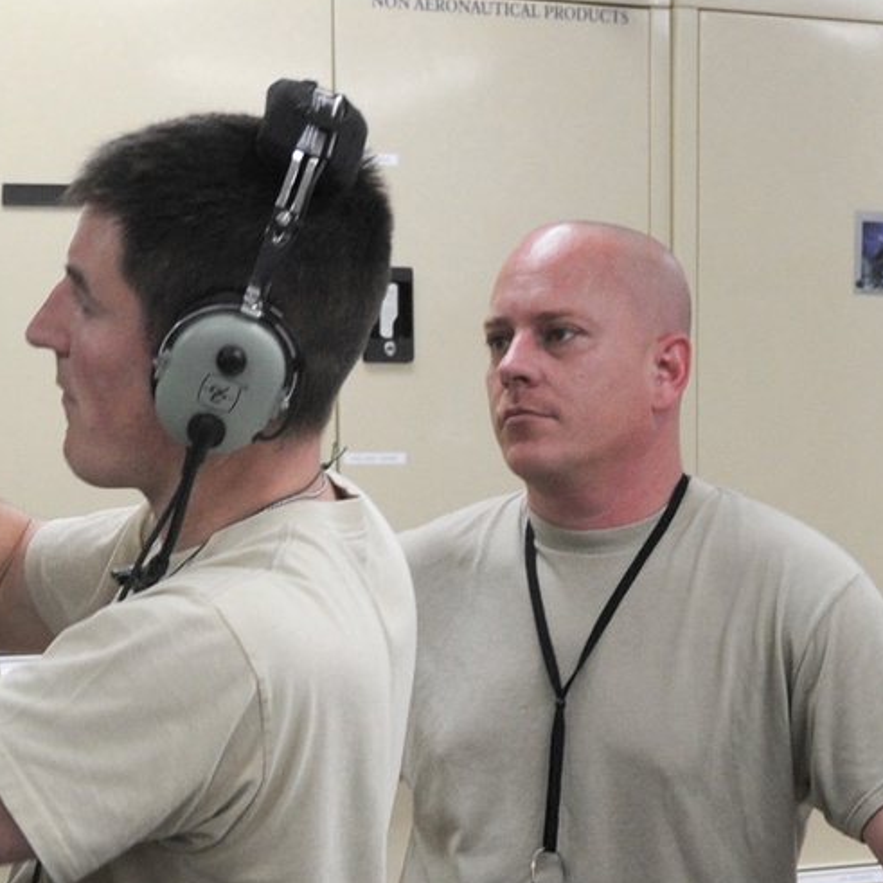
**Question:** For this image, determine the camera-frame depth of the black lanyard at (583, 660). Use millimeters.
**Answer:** 3677

